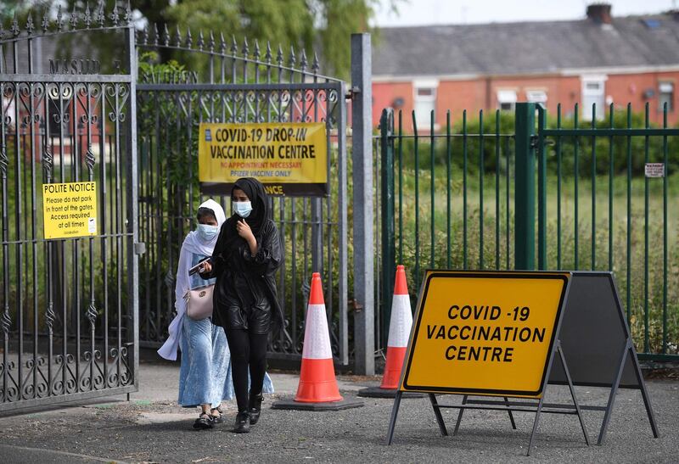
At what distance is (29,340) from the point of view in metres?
23.0

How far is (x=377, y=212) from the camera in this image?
2070 cm

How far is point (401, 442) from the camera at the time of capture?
14070 millimetres

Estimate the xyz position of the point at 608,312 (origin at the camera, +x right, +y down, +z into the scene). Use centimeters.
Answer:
(171, 51, 1452)

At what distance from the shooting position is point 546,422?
15258mm

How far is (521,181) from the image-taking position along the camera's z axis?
1952cm

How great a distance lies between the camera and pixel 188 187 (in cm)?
2100

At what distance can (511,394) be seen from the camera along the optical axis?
13.4 metres

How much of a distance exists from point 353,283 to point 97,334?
3.36 m

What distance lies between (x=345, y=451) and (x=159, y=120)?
27.2 ft

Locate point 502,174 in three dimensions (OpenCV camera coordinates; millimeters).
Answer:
(4270, -1508, 59781)

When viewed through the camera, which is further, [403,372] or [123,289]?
[123,289]

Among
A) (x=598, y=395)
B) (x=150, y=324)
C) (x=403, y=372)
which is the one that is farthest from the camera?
(x=150, y=324)

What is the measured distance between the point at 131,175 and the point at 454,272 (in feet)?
12.8

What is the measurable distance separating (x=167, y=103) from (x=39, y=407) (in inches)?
192

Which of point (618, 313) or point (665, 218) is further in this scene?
point (665, 218)

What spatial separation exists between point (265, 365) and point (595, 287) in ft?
7.21

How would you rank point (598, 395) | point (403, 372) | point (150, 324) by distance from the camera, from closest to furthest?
1. point (403, 372)
2. point (598, 395)
3. point (150, 324)

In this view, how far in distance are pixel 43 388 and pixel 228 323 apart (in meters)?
2.23

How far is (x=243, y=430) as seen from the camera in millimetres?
14633

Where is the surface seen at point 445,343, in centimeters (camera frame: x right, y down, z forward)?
(65, 68, 1405)

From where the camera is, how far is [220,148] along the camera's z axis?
792 inches
